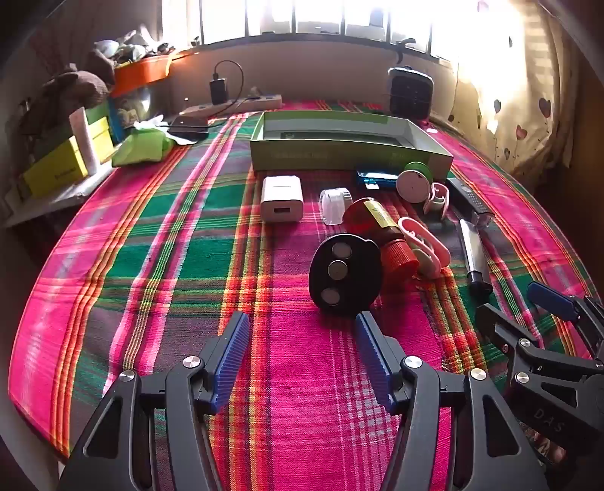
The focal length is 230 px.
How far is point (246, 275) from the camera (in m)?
0.15
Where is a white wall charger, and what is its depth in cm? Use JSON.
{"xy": [282, 203], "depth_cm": 16.9}
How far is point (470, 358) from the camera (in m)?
0.10
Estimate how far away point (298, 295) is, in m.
0.14
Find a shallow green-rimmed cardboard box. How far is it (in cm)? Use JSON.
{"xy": [288, 140], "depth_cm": 21.2}
